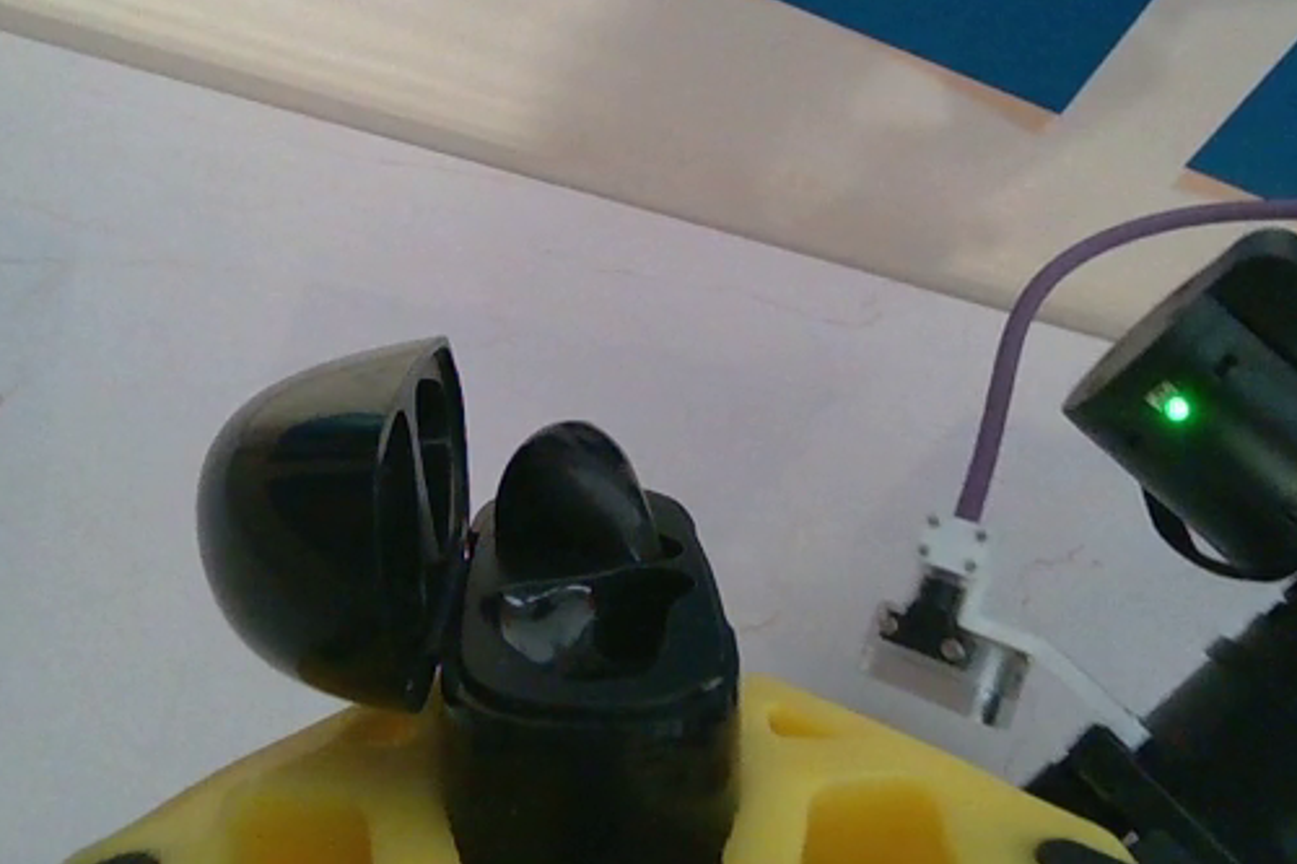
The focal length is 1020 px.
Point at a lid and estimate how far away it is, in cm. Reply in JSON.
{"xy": [333, 489], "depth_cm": 6.3}
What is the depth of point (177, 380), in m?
0.346
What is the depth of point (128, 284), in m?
0.370
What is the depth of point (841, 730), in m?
0.075
